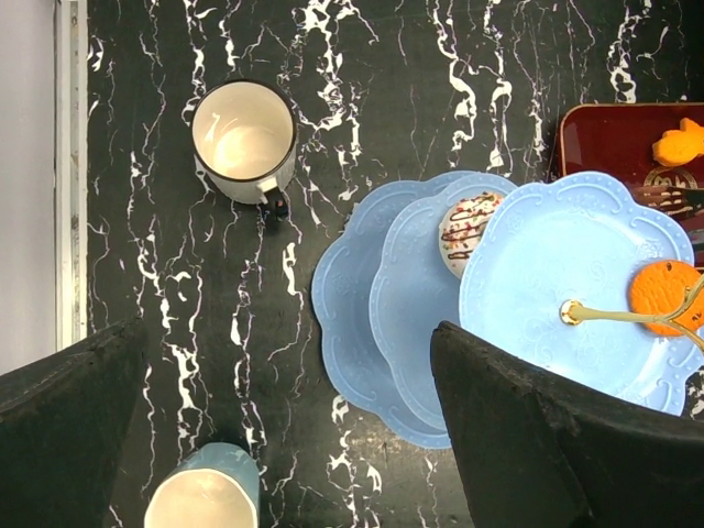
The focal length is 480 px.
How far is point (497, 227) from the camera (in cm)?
25.7
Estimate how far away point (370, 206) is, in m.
0.476
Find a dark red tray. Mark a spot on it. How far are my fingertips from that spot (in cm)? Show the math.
Where the fingertips would meet: at (287, 325), depth ~ 14.9 cm
Dark red tray: at (609, 132), depth ~ 48.5 cm
Forward = object depth - fingertip depth = 48.5 - 14.9 = 33.6 cm
Right of the fingertips ~ 32.7 cm
Down from the fingertips ~ -15.8 cm
Straight-line distance = sqrt(forward**2 + right**2 + down**2) = sqrt(33.6**2 + 32.7**2 + (-15.8)**2) = 49.5 cm
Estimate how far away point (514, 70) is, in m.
0.496
